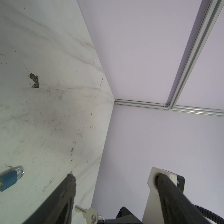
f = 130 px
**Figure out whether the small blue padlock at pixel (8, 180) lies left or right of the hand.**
left

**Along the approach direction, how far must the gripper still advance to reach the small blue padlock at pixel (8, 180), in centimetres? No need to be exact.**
9

